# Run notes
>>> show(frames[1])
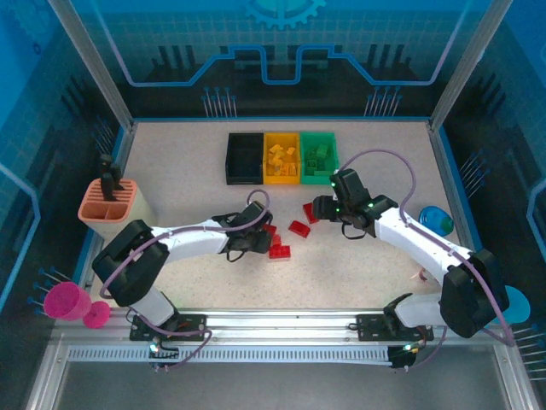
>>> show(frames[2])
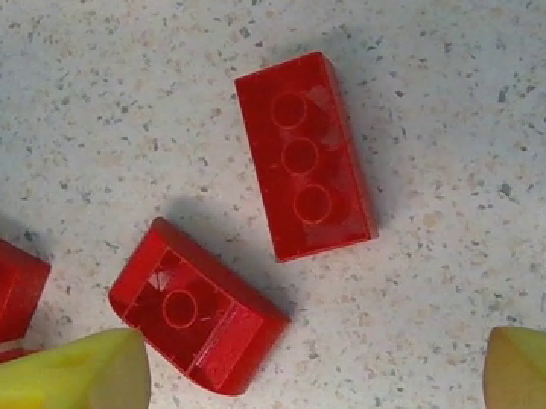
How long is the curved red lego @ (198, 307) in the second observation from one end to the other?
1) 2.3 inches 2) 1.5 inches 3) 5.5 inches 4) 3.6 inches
1

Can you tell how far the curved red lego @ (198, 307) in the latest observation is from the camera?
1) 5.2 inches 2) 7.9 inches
2

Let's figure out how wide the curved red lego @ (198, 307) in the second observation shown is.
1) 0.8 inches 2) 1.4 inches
2

